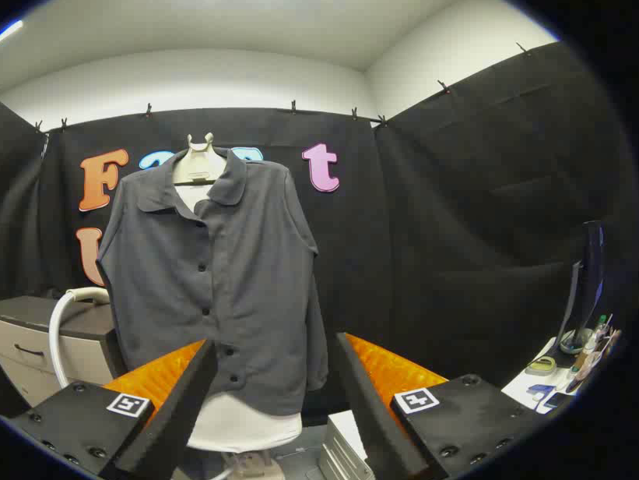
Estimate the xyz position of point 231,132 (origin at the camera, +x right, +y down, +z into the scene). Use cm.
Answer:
(-42.2, -62.6, 111.9)

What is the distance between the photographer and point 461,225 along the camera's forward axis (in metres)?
1.025

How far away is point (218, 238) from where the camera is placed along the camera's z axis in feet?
1.551

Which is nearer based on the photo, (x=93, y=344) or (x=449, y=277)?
(x=93, y=344)

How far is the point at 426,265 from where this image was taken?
1.166m

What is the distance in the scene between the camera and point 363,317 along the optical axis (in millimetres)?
1221

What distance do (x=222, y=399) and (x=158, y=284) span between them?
312 millimetres

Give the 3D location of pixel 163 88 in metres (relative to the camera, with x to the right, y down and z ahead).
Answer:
(-0.892, -1.069, 1.056)

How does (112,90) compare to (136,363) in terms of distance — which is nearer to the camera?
(136,363)

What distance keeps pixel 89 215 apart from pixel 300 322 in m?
1.132

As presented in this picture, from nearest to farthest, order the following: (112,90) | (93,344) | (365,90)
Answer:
(93,344)
(112,90)
(365,90)

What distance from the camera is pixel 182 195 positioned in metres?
0.466

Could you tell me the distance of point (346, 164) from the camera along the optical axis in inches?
51.29

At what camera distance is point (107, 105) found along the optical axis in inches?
35.25

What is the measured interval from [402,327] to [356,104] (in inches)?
67.92

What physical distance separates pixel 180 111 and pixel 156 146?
0.274 metres

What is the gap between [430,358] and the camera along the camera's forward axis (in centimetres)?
107.0

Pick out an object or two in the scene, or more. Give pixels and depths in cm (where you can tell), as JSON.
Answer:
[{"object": "table", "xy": [522, 388]}, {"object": "pale mannequin torso", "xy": [244, 424], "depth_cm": 39.9}, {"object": "collar", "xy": [227, 190], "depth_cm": 48.9}, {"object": "low grey-and-cream cabinet", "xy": [37, 337]}, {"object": "dark monitor", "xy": [586, 282]}]
